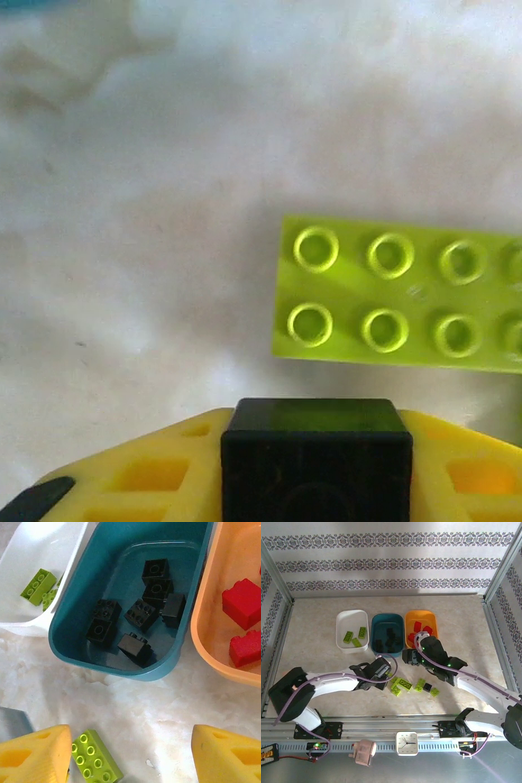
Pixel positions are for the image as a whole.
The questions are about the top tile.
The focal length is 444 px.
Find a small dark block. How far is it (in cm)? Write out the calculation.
Location: (316, 478)
Edges: (222, 468), (411, 468)
Size in the image = 411 - 222 = 189 px
Real size ~ 3.0 cm
Distance = focal length * real size / size in the image = 444 * 3.0 / 189 = 7.0 cm
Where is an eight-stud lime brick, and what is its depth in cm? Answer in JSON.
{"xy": [410, 294], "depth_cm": 9.7}
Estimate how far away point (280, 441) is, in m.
0.070
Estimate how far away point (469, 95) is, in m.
0.121
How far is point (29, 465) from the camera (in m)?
0.110
